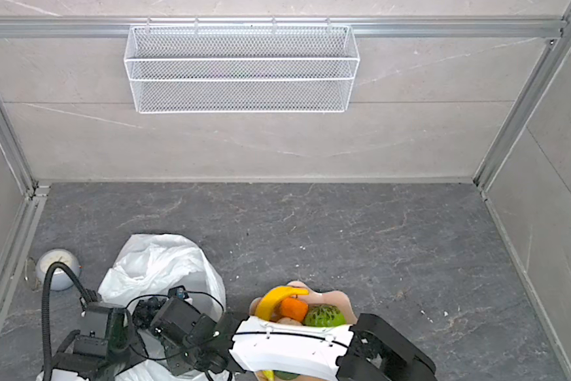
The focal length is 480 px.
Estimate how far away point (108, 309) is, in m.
0.694
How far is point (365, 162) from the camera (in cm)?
122.4
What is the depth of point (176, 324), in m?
0.718
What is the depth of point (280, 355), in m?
0.612
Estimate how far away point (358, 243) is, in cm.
111.4
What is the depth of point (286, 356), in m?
0.606
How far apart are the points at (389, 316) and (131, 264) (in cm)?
53.9
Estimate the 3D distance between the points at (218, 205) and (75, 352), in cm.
57.0
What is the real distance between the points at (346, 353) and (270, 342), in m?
0.114
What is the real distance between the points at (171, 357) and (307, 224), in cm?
48.4
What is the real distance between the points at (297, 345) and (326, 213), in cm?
61.8
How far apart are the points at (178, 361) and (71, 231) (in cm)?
47.4
